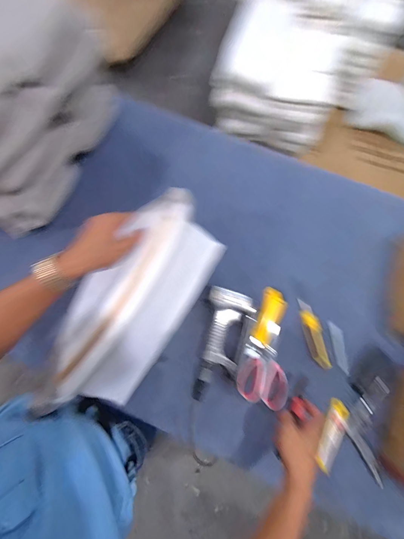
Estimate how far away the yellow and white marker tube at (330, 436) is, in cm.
56.2
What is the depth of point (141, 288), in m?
0.431
